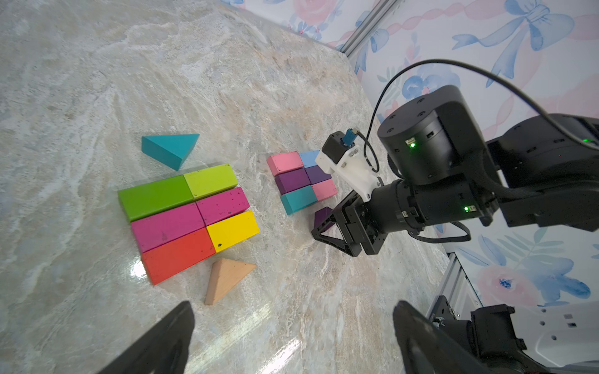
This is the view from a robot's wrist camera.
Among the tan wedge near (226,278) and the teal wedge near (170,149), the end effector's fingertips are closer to the tan wedge.
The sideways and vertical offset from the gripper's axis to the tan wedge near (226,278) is 6.9 cm left and 8.3 cm down.
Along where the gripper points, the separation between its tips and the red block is 9.5 cm.
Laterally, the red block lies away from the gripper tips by 11.6 cm left.
